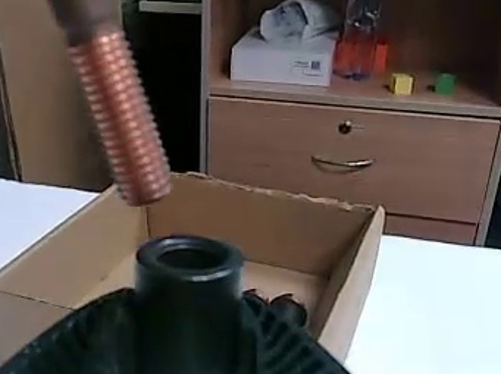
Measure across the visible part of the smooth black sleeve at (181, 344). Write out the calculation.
Physical span ≈ 2.0 cm
Edges: (138, 344), (240, 346)
Apparent span = √((240 - 138)² + (346 - 344)²) = 102 px
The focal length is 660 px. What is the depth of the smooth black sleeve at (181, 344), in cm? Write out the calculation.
Distance = focal length × physical span / apparent span = 660 × 2.0 / 102 = 12.9 cm
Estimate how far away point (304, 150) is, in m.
1.43
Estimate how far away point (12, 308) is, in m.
0.32
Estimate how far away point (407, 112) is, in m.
1.34
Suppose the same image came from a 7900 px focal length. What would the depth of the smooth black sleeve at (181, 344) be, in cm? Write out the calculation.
Distance = focal length × physical span / apparent span = 7900 × 2.0 / 102 = 154.9 cm
